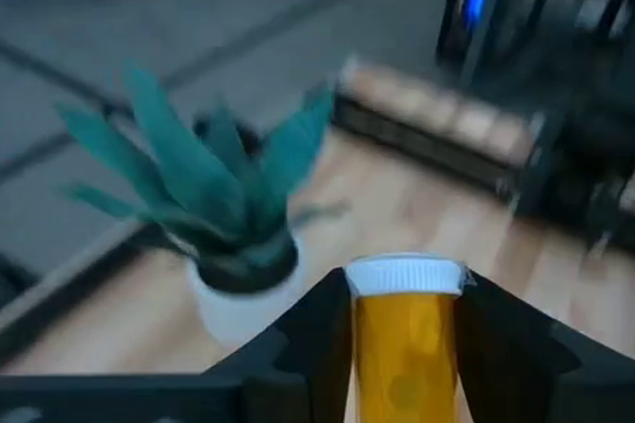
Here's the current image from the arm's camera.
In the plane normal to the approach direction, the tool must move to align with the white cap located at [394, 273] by 0.1 in to the left and 0.3 in up.
